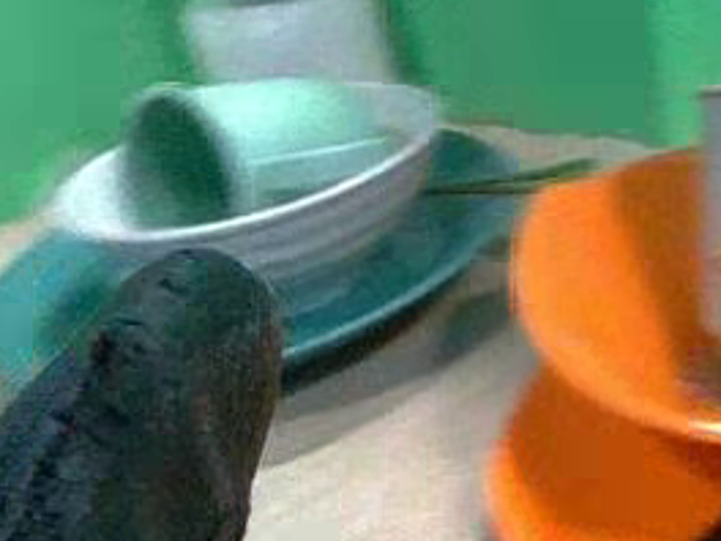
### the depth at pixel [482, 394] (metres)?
Estimated at 0.373 metres.

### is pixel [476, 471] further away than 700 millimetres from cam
nope

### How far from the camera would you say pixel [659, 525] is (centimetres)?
I'd estimate 29.0 centimetres.

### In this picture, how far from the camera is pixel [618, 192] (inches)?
I'd estimate 14.1 inches.

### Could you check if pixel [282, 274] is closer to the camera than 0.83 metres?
yep

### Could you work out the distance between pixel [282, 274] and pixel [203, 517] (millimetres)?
About 323 millimetres, straight-line.

